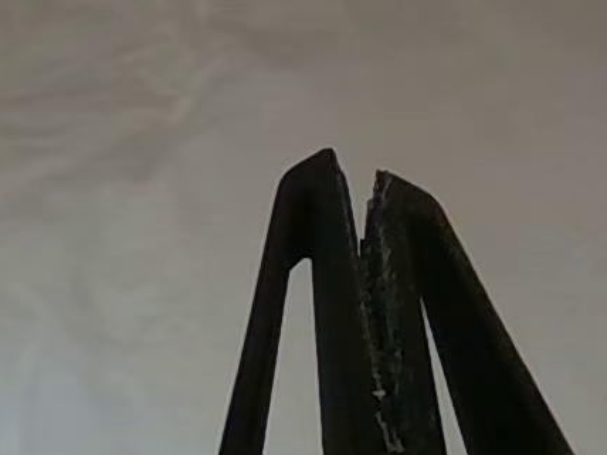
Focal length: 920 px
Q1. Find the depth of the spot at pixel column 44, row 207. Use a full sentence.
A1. The spot at pixel column 44, row 207 sits 581 mm from the camera.

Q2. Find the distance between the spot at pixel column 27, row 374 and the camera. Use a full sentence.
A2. The z-distance from the camera to the spot at pixel column 27, row 374 is 472 mm.

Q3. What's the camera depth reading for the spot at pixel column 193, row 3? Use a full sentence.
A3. In this image, the depth of the spot at pixel column 193, row 3 is roughly 833 mm.

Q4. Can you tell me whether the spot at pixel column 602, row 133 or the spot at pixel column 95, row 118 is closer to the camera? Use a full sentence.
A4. Checking the spot at pixel column 602, row 133 against the spot at pixel column 95, row 118, the one with less depth is the spot at pixel column 602, row 133.

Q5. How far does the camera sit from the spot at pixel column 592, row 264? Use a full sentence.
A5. The spot at pixel column 592, row 264 sits 459 mm from the camera.

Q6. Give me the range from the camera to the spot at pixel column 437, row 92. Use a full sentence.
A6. The camera is separated from the spot at pixel column 437, row 92 by 570 mm.

